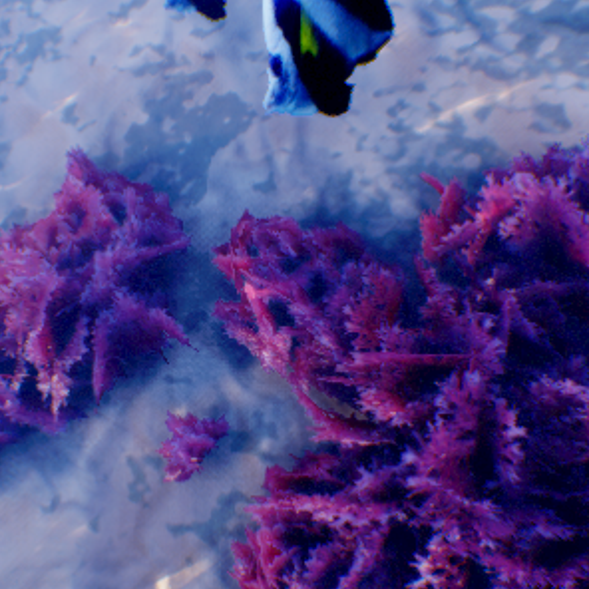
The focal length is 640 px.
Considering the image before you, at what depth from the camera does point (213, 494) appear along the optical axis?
3521mm

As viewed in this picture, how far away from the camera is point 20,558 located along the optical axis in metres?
3.62

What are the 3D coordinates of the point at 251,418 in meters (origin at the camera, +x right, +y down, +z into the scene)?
(-0.27, 0.74, 3.69)

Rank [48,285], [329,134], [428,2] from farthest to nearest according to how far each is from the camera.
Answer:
[428,2] → [329,134] → [48,285]

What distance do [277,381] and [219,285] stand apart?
820mm

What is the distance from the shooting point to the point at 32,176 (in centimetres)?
523

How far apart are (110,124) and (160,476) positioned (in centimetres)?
306

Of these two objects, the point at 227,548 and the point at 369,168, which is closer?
the point at 227,548

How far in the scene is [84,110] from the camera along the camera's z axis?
5.44m

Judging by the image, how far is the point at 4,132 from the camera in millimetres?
5620

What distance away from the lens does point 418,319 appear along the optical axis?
12.2 ft

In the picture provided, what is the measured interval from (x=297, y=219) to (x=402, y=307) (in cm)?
102

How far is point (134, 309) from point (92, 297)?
1.09 feet

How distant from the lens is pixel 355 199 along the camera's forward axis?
424 cm

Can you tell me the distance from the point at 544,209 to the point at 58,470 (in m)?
3.17

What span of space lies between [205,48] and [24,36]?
219 cm

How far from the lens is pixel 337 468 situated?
3.17 meters

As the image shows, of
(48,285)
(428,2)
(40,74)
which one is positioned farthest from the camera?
(40,74)

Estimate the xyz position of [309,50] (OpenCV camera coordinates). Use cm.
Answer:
(3, -60, 165)

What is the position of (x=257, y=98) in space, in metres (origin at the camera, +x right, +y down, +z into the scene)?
(-0.31, -1.47, 4.93)

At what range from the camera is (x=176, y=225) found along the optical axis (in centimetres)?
439

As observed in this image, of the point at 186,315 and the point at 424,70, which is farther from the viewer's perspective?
the point at 424,70

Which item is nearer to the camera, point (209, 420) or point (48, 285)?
point (209, 420)
